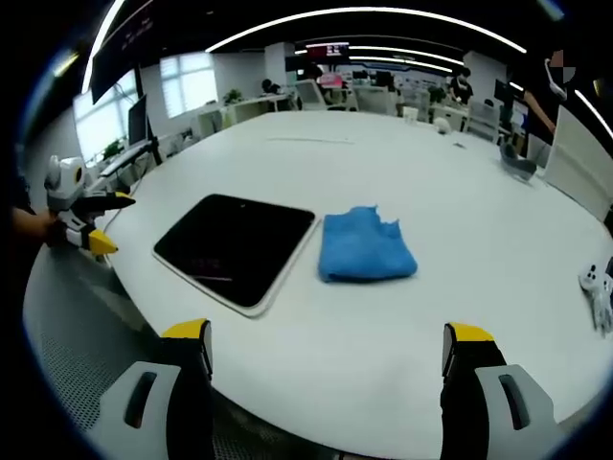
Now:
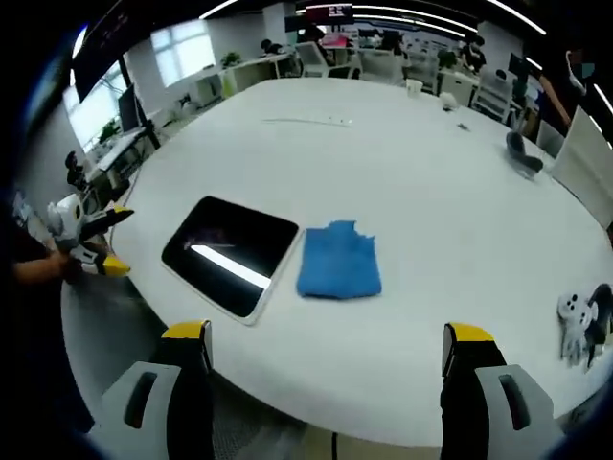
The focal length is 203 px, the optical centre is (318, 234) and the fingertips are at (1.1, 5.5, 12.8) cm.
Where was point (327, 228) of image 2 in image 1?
[347, 213]
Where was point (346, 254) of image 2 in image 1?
[371, 236]
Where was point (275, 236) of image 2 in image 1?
[288, 225]
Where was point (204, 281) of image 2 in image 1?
[203, 271]
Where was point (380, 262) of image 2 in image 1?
[407, 247]
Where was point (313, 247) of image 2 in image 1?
[334, 231]
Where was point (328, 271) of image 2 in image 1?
[353, 252]
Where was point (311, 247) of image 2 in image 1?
[332, 231]
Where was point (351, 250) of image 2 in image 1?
[377, 233]
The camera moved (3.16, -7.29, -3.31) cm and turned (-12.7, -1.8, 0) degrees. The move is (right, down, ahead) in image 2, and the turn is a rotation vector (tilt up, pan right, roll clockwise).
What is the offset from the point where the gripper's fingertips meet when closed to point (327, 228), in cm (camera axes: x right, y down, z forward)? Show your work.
Match in image 1: (347, 213)
Lens distortion: small
With the camera's turn undone = (347, 213) rotated by (12.7, 1.8, 0) degrees = (355, 165)
Shift in y = 165 − 228 = -63 px
Pixels from centre = 165 − 234 = -69 px
Depth = (focal length × move down − pixels from centre × move ahead) / shift = (203 × (-7.29) − (-69) × (-3.31)) / (-63) = (-1479.87 − 228.39) / (-63) = -1708.26 / (-63) = 27.1 cm
Right of the camera = (x − centre x) × depth / focal length = (327 − 318) × 27.1 / 203 = 1.2 cm
Down from the camera = (y − centre y) × depth / focal length = (228 − 234) × 27.1 / 203 = -0.8 cm
From the fingertips = (right, down, depth) − fingertips = (1.2, -0.8, 27.1) − (1.1, 5.5, 12.8) = (0.1, -6.3, 14.3) cm
Between the fingers? no
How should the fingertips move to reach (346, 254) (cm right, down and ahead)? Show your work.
Match in image 1: (371, 236)
Lens distortion: small
With the camera's turn undone = (371, 236) rotated by (12.7, 1.8, 0) degrees = (379, 190)
Shift in y = 190 − 254 = -64 px
Pixels from centre = 190 − 234 = -44 px
Depth = (focal length × move down − pixels from centre × move ahead) / shift = (203 × (-7.29) − (-44) × (-3.31)) / (-64) = (-1479.87 − 145.64) / (-64) = -1625.51 / (-64) = 25.4 cm
Right of the camera = (x − centre x) × depth / focal length = (346 − 318) × 25.4 / 203 = 3.5 cm
Down from the camera = (y − centre y) × depth / focal length = (254 − 234) × 25.4 / 203 = 2.5 cm
From the fingertips = (right, down, depth) − fingertips = (3.5, 2.5, 25.4) − (1.1, 5.5, 12.8) = (2.4, -3.0, 12.6) cm
Between the fingers? no
